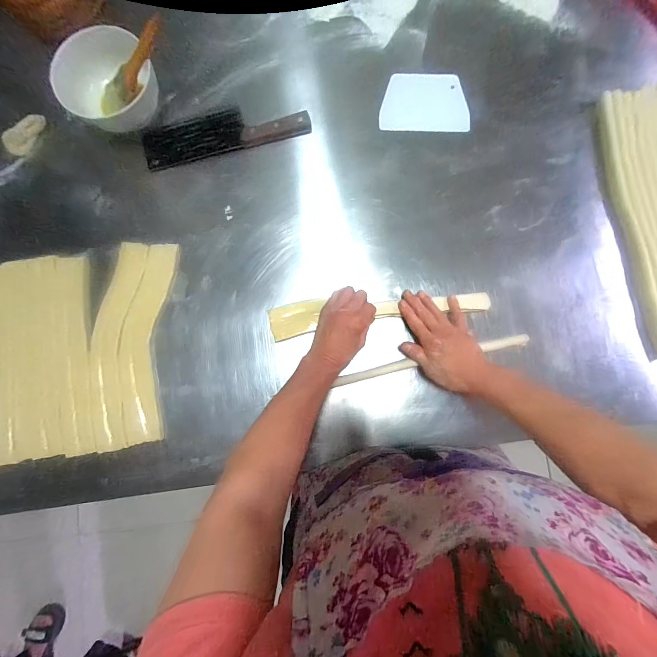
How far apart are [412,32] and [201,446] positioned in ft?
2.619

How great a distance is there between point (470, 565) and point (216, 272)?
19.68 inches

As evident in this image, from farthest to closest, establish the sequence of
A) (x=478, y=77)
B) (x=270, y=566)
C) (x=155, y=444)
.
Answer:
(x=478, y=77) > (x=155, y=444) > (x=270, y=566)

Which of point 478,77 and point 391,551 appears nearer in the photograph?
point 391,551

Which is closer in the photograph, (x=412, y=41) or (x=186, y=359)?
(x=186, y=359)

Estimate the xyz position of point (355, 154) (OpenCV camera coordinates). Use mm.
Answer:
(45, -290, 553)

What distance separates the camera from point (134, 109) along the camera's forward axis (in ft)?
1.779

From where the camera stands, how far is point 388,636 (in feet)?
0.561

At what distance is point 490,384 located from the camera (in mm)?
418

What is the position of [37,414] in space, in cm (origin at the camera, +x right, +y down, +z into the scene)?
(-47.3, 14.0, 53.8)

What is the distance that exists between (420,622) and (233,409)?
0.404m

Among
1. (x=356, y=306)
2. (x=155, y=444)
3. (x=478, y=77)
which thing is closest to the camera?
(x=356, y=306)

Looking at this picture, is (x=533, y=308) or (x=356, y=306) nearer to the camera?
(x=356, y=306)

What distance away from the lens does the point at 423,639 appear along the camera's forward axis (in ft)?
0.545

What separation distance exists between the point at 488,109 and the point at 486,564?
657 millimetres

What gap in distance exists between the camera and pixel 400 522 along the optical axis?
8.41 inches

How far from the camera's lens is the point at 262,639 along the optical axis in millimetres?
182

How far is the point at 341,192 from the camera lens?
560mm

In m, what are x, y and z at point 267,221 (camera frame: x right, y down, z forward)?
(-0.104, -0.180, 0.559)

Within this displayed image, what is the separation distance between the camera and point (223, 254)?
1.812ft

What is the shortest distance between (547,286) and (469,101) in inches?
13.59

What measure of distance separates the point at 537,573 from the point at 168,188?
67.1cm

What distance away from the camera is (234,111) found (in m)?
0.580
